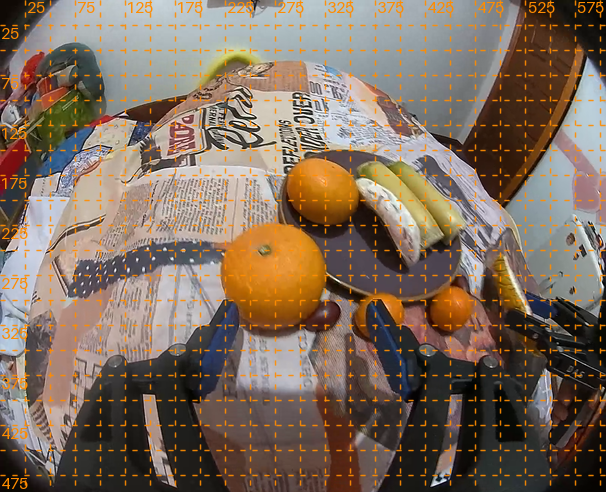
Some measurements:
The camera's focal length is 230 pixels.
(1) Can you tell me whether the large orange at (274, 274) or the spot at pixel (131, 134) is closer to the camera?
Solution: large orange at (274, 274)
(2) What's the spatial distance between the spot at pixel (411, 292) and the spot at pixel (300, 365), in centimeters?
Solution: 10.4
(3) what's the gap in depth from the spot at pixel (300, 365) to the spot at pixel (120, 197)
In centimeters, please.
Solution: 7.6
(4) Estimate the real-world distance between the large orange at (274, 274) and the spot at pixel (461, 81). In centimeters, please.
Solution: 229.5
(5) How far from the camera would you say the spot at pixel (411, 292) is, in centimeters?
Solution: 17.1
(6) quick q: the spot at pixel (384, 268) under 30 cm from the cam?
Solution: Yep.
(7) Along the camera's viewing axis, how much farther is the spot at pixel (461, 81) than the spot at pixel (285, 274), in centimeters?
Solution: 115.5
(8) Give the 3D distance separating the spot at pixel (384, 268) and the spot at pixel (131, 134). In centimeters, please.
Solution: 87.5
